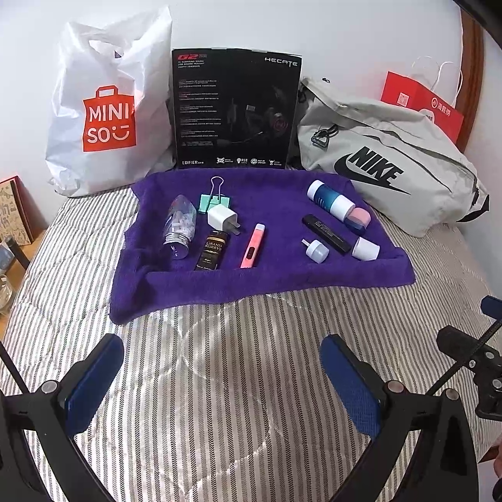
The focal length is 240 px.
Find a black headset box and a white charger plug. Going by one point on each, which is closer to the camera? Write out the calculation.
Black headset box: at (234, 112), depth: about 33.9 cm
White charger plug: at (222, 218), depth: about 28.7 cm
Depths: 28.7 < 33.9
Answer: white charger plug
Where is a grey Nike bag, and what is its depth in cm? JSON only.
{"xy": [388, 170], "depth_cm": 29.8}
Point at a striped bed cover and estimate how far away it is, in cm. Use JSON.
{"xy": [226, 386], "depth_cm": 19.3}
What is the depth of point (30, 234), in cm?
54.2
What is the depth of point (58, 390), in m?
0.060
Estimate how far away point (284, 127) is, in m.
0.362
